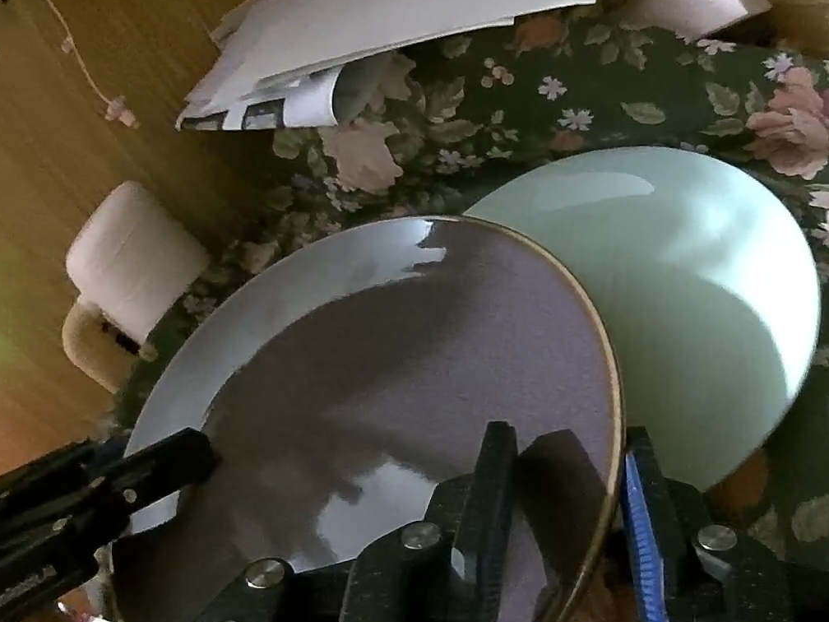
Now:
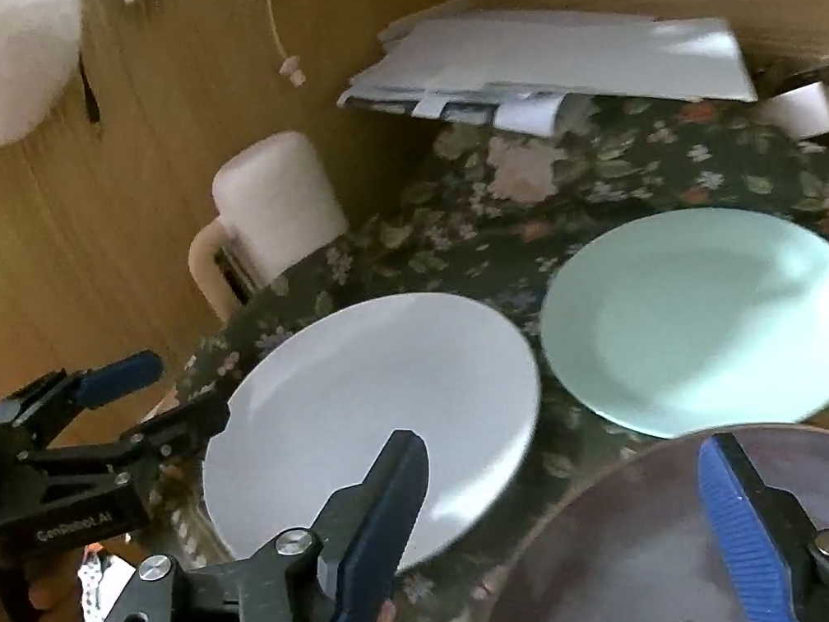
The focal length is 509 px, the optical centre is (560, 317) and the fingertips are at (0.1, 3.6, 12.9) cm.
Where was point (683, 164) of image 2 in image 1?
[535, 106]
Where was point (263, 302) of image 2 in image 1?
[138, 371]
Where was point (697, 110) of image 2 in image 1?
[532, 33]
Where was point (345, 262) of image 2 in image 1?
[209, 306]
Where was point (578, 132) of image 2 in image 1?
[399, 97]
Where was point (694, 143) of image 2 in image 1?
[542, 76]
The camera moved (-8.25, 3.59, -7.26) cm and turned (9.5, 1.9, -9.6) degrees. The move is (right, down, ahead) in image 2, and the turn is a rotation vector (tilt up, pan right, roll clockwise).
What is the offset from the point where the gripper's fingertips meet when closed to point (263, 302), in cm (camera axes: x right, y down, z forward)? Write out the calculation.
Match in image 1: (138, 371)
Lens distortion: too large to triangulate
Depth ≈ 29.5 cm
Right of the camera ≈ -19.6 cm
Down from the camera ≈ -1.0 cm
From the fingertips = (right, down, depth) − fingertips = (-19.6, -1.0, 29.5) − (0.1, 3.6, 12.9) = (-19.7, -4.6, 16.6) cm
Between the fingers? no
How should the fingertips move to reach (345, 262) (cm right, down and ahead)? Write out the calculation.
Match in image 1: (209, 306)
Lens distortion: too large to triangulate
Depth ≈ 33.7 cm
Right of the camera ≈ -15.2 cm
Down from the camera ≈ -3.9 cm
From the fingertips = (right, down, depth) − fingertips = (-15.2, -3.9, 33.7) − (0.1, 3.6, 12.9) = (-15.3, -7.5, 20.8) cm
Between the fingers? no
